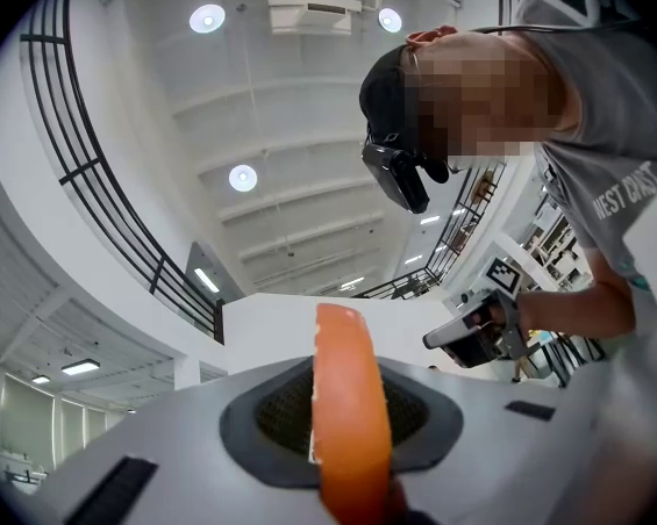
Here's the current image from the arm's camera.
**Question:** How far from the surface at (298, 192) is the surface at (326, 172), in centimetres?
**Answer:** The distance is about 102.5 centimetres.

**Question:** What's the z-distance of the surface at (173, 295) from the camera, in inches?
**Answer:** It's roughly 79.3 inches from the lens.

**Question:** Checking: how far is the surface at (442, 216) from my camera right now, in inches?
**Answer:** Estimated at 284.3 inches.

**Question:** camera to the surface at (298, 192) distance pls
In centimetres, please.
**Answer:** 501.5 centimetres or so.

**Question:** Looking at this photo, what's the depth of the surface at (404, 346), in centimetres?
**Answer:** Somewhere near 245.5 centimetres.

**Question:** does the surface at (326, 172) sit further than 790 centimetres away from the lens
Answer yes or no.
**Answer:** no

